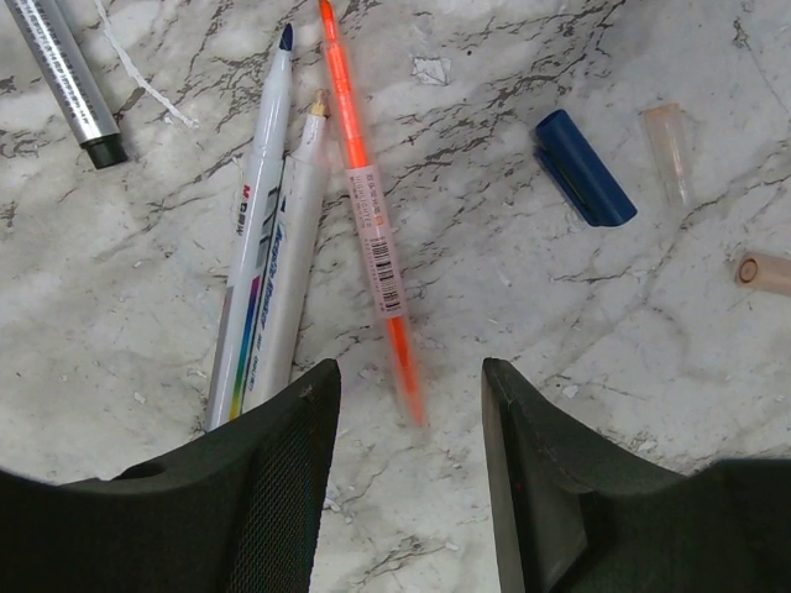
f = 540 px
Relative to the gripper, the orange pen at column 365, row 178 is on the left.
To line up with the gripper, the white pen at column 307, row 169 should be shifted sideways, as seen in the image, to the right.
